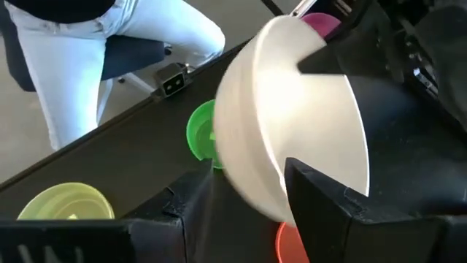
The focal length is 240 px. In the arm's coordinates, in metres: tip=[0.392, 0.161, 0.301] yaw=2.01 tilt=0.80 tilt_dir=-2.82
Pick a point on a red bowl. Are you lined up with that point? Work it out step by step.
Red bowl: pixel (290, 251)
Spot straight below the gripper: (217, 221)
Error right in the picture ≈ 0.120 m
Error up in the picture ≈ -0.044 m
Picture right, in the arm's axes = (cos(yaw), sin(yaw)) = (cos(2.01), sin(2.01)) = (-0.425, 0.905)
Picture up, in the arm's axes = (-sin(yaw), cos(yaw)) = (-0.905, -0.425)
Move = error right × picture right + error up × picture up = 0.120 × (-0.425, 0.905) + (-0.044) × (-0.905, -0.425) = (-0.011, 0.127) m
Goal = tip + move = (0.392, 0.161) + (-0.011, 0.127) = (0.381, 0.288) m
Distance to move = √((-0.011)² + 0.127²) = 0.127 m
Lined up (within 0.02 m)? 0.127 ≥ 0.02, so no
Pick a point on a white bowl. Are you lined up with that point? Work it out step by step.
White bowl: pixel (287, 113)
Spot straight below the gripper: (217, 221)
Error right in the picture ≈ 0.052 m
Error up in the picture ≈ 0.083 m
Picture right, in the arm's axes = (cos(yaw), sin(yaw)) = (cos(2.01), sin(2.01)) = (-0.425, 0.905)
Picture up, in the arm's axes = (-sin(yaw), cos(yaw)) = (-0.905, -0.425)
Move = error right × picture right + error up × picture up = 0.052 × (-0.425, 0.905) + 0.083 × (-0.905, -0.425) = (-0.097, 0.012) m
Goal = tip + move = (0.392, 0.161) + (-0.097, 0.012) = (0.295, 0.173) m
Distance to move = √((-0.097)² + 0.012²) = 0.098 m
Lined up (within 0.02 m)? 0.098 ≥ 0.02, so no
